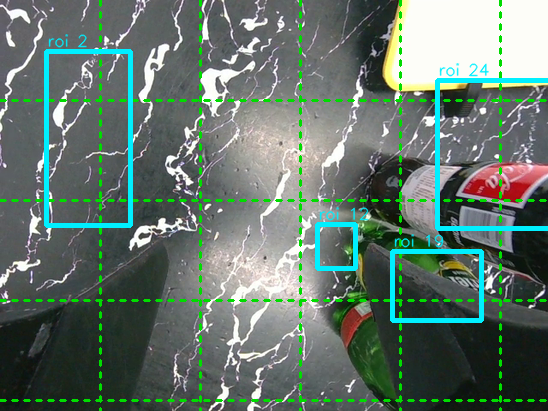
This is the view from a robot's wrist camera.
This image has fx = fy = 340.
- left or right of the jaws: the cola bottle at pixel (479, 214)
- Right
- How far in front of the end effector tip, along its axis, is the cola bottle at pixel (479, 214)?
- 3.2 cm
